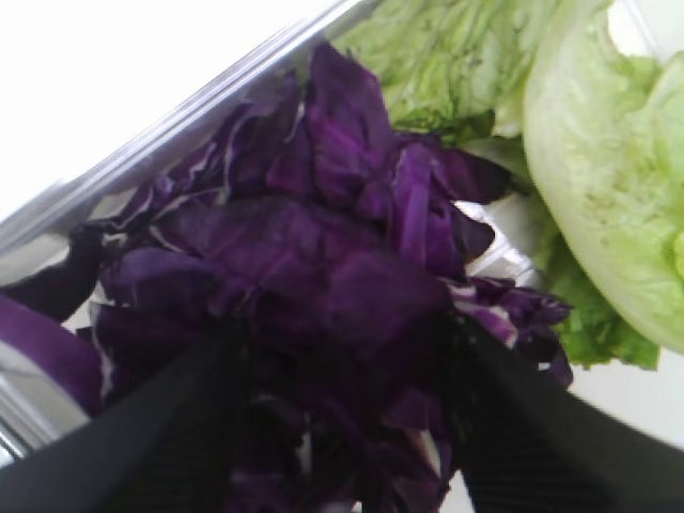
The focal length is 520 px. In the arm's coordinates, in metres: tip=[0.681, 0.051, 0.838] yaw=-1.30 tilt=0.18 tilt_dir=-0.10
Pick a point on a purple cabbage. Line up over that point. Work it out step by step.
Purple cabbage: pixel (310, 268)
Where the gripper would land: (346, 344)
Gap right in the picture ≈ -0.008 m
Gap up in the picture ≈ 0.018 m
Picture right, in the arm's axes = (cos(yaw), sin(yaw)) = (cos(-1.30), sin(-1.30)) = (0.267, -0.964)
Picture up, in the arm's axes = (-sin(yaw), cos(yaw)) = (0.964, 0.267)
Move = gap right * picture right + gap up * picture up = -0.008 * (0.267, -0.964) + 0.018 * (0.964, 0.267) = (0.015, 0.013) m
Target = tip + move = (0.681, 0.051) + (0.015, 0.013) = (0.696, 0.064) m
Distance to move = sqrt(0.015^2 + 0.013^2) = 0.01985 m
Already lined up (within 0.02 m)? 0.01985 < 0.02, so yes
